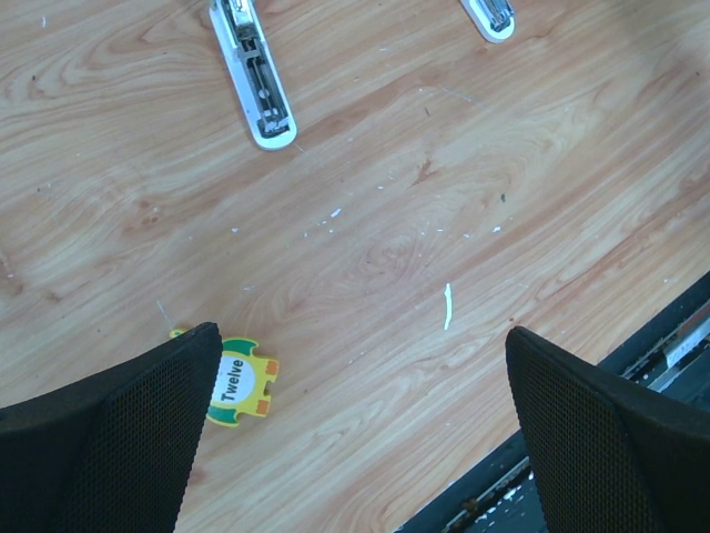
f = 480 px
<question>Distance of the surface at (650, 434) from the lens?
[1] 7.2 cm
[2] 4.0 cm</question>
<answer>1</answer>
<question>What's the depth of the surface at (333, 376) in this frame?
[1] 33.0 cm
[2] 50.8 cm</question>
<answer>1</answer>
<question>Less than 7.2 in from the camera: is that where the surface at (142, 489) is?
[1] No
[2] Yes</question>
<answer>2</answer>
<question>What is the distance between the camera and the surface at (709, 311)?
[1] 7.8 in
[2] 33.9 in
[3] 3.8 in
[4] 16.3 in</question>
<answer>4</answer>
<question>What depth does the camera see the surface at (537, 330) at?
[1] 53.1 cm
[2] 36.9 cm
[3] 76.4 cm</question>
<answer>2</answer>
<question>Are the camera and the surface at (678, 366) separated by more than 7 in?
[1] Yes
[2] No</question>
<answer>1</answer>
